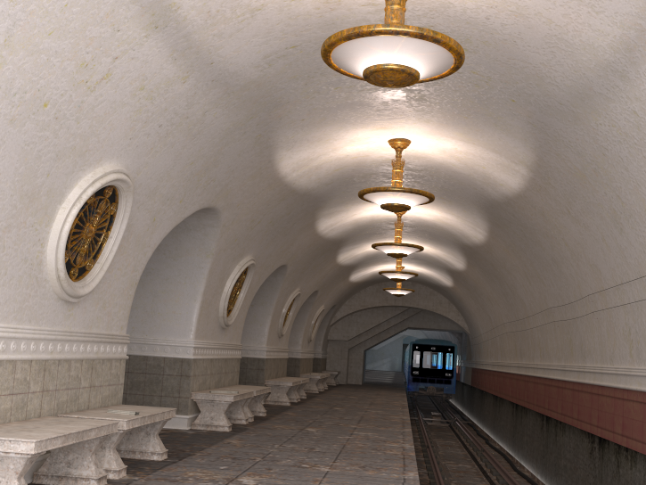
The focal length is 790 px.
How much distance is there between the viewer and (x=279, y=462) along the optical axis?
8225mm

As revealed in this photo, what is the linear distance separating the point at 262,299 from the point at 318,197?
468 cm

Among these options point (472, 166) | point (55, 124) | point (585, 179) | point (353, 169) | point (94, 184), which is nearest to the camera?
point (55, 124)

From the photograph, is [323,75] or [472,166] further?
[472,166]

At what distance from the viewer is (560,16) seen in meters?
5.91

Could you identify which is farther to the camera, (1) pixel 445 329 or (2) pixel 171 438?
(1) pixel 445 329

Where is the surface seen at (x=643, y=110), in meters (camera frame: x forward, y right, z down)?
(6.28, 2.55, -1.05)

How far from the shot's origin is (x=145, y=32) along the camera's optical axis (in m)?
5.67

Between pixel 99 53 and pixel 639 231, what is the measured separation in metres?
5.42

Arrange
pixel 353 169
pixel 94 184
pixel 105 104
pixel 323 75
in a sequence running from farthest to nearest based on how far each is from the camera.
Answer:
pixel 353 169 > pixel 323 75 > pixel 94 184 > pixel 105 104

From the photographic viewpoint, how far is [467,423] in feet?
91.3

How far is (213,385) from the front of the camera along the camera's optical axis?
12299 mm

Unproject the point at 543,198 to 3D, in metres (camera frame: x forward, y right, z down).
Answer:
(10.18, 2.85, -0.57)

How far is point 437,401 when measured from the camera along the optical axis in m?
40.0

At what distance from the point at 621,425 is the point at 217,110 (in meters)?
6.03

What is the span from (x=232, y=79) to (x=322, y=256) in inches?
432

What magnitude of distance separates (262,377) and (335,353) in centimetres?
1422

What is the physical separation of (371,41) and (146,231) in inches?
150

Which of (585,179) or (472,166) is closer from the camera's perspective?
(585,179)

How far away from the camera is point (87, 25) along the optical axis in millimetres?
5153

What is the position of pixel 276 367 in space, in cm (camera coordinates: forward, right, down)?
(1849, -109, 294)

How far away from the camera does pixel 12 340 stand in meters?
5.91

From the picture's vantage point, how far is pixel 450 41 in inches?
206
